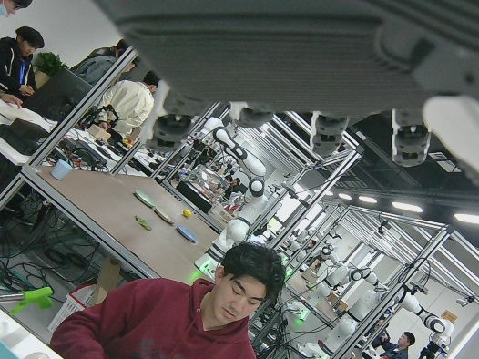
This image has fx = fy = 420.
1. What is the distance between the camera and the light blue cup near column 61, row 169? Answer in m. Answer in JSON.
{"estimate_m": 2.209}
